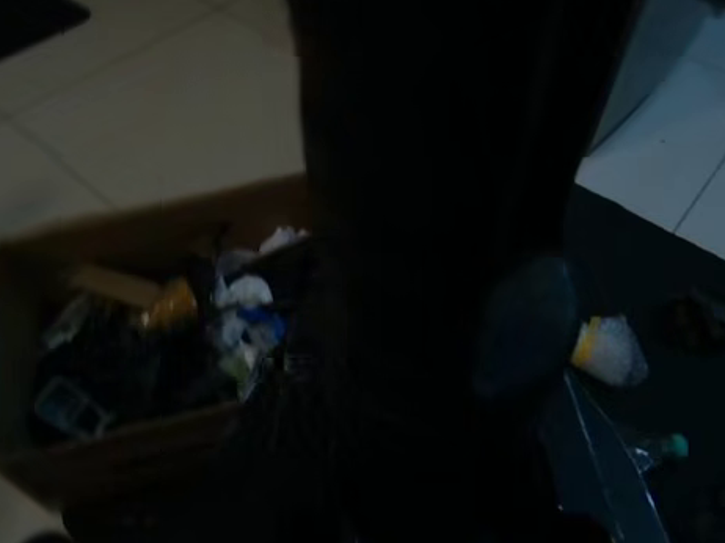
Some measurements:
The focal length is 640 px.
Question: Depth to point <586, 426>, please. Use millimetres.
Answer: 71 mm

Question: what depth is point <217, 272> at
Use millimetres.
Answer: 696 mm

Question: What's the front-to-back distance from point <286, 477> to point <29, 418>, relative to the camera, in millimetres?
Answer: 539 mm

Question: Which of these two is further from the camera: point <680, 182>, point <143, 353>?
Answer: point <680, 182>

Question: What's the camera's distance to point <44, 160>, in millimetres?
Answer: 965 mm

